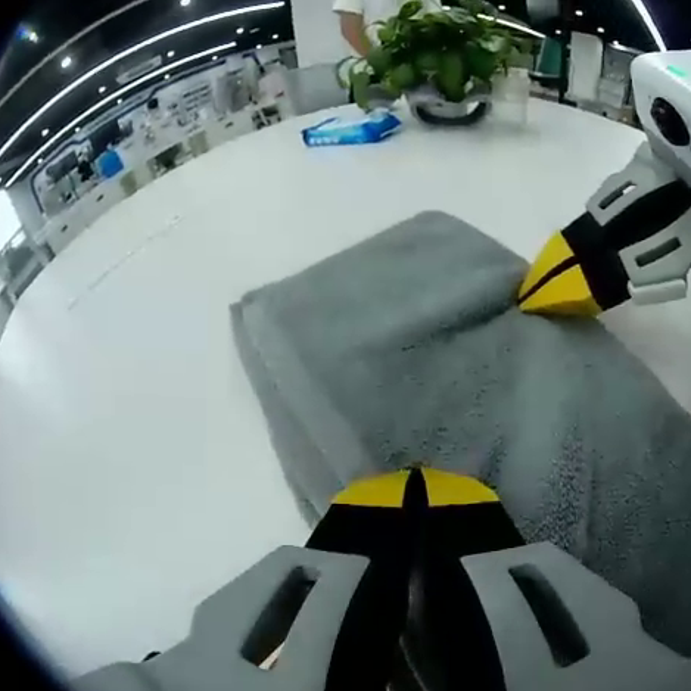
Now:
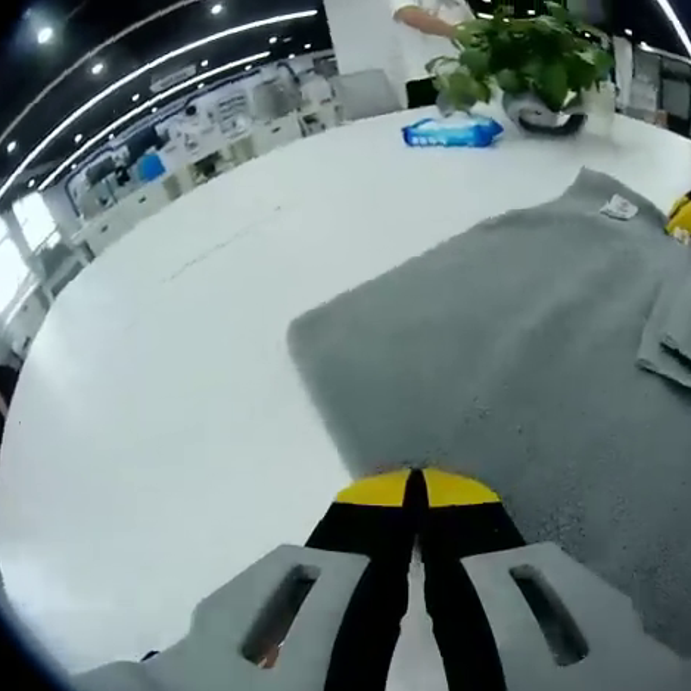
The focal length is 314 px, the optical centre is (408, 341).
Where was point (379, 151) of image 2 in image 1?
[284, 153]
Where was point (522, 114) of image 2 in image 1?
[423, 107]
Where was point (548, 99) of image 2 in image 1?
[445, 90]
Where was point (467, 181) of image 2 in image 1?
[328, 180]
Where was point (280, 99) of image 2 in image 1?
[236, 93]
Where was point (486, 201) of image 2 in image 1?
[329, 198]
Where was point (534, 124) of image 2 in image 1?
[436, 116]
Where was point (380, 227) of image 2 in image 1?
[233, 231]
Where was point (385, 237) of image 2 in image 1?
[231, 241]
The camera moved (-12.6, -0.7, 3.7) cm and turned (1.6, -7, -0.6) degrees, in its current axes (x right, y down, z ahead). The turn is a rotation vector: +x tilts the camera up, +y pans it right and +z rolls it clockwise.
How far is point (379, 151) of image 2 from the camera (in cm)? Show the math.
In image 1: (284, 153)
Lens distortion: too large to triangulate
Depth ≈ 48.9 cm
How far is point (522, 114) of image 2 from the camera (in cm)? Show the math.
In image 1: (423, 107)
Lens distortion: too large to triangulate
Depth ≈ 45.3 cm
